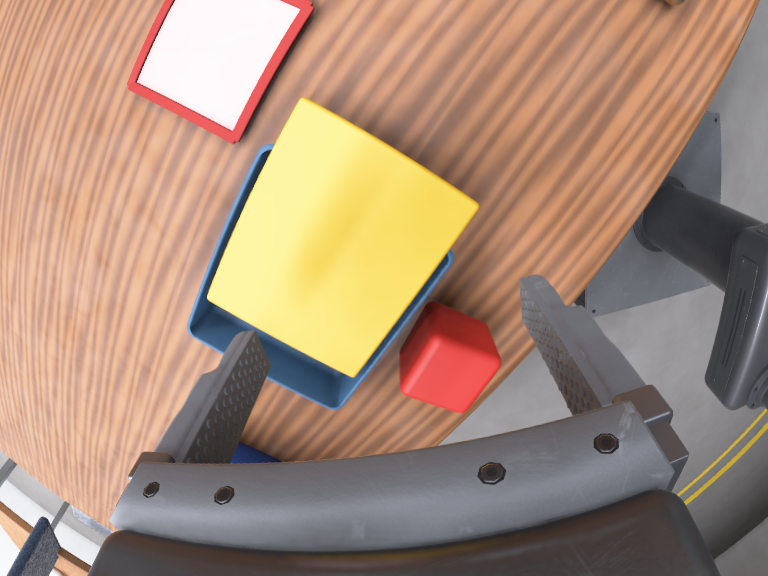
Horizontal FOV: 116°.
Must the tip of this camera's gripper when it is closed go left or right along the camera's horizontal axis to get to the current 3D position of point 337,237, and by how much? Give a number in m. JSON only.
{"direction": "left", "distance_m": 0.025}

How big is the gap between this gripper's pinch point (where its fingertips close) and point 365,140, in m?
0.088

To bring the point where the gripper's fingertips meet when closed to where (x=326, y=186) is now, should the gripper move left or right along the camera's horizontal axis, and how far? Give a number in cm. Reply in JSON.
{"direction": "left", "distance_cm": 3.0}

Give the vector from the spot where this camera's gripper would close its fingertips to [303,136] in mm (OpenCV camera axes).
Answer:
(-40, -89, 17)

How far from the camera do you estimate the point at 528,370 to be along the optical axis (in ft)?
4.353

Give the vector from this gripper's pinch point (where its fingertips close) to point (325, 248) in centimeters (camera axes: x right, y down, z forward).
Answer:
(-3.2, -3.6, 4.2)

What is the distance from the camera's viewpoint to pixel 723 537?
8.307 ft

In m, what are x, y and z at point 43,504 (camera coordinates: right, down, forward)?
(-3.670, 2.333, 2.410)

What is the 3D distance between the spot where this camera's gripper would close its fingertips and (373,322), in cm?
6.1

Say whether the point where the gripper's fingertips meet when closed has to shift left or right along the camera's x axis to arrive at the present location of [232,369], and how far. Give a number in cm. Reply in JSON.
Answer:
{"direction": "left", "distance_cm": 5.7}

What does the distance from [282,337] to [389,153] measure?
123mm

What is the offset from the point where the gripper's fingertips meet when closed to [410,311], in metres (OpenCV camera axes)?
(0.014, -0.002, 0.065)

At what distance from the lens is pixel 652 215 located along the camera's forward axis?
2.309 ft

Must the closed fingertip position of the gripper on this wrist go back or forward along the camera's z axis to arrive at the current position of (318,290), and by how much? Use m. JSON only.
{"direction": "forward", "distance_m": 0.053}

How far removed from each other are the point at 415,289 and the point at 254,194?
0.326 feet

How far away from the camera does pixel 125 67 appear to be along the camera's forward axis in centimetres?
18.4

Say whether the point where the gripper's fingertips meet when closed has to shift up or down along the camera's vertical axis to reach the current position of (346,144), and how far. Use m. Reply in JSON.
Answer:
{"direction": "up", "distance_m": 0.084}

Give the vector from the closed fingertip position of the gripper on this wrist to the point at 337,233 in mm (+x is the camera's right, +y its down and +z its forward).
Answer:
(-25, -43, 38)

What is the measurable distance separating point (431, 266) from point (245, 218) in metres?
0.102

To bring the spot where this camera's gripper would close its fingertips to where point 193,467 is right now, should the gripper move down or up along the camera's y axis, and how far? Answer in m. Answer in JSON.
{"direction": "down", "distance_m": 0.024}
